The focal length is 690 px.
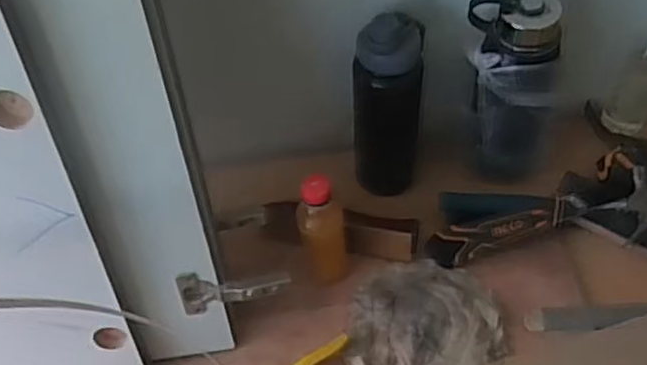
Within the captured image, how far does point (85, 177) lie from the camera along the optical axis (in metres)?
0.612

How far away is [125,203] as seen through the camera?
64.1 centimetres

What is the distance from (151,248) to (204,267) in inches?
2.18

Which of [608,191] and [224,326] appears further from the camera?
[608,191]

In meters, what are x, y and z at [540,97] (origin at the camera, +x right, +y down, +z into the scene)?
(0.236, -0.092, 0.751)

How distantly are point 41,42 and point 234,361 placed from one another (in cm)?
41.1

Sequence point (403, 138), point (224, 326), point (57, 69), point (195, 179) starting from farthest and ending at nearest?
point (403, 138) → point (224, 326) → point (195, 179) → point (57, 69)

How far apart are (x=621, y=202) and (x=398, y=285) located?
295mm

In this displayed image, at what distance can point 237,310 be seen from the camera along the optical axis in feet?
2.578

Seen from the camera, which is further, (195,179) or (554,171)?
(554,171)

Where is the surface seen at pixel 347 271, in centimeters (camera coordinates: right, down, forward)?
(2.8, 10.5, 81.3)

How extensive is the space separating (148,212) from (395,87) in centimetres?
31.4

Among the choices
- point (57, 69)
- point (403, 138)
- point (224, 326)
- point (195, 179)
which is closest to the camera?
point (57, 69)

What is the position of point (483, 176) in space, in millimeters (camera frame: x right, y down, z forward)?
(207, -8, 894)

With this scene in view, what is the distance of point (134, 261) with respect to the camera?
68.4cm

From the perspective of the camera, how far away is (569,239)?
83.8cm

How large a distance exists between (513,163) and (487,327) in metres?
0.228

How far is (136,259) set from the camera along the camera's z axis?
2.239 ft

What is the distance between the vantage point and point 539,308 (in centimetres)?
79.6

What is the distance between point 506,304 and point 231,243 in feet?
1.109

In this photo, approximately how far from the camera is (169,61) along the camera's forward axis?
0.579 m

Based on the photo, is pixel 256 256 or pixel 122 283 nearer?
pixel 122 283

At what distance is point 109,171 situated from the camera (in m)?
0.615
